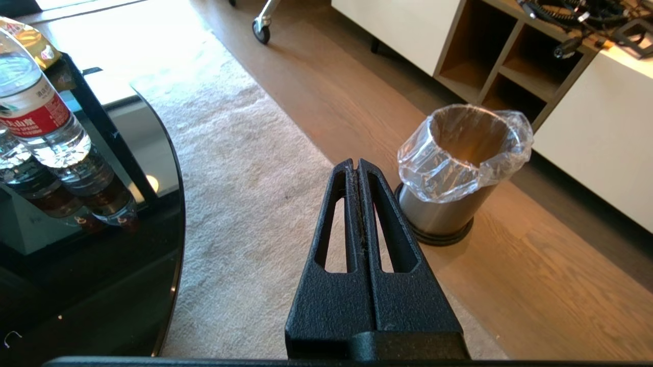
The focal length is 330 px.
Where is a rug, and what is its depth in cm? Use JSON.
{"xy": [255, 167], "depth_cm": 102.0}
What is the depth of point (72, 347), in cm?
31.1
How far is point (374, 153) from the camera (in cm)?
108.8
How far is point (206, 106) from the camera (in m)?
1.169
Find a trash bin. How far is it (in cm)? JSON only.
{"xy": [466, 149], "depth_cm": 83.4}
